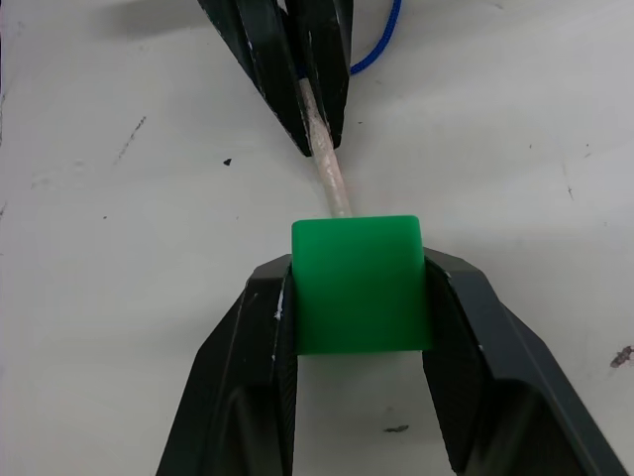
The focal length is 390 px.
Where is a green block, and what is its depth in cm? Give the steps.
Pixel: (358, 267)
Edges: (357, 218), (364, 352)
Size in the image = √((364 - 357)² + (352 - 218)²) = 134 px
True size ≈ 2.7 cm
Depth = focal length × true size / size in the image = 390 × 2.7 / 134 = 7.9 cm
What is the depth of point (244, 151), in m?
0.12
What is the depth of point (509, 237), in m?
0.10
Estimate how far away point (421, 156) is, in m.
0.11
